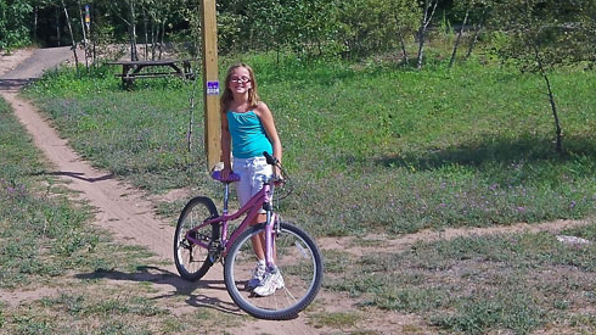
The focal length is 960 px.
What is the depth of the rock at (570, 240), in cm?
810.2
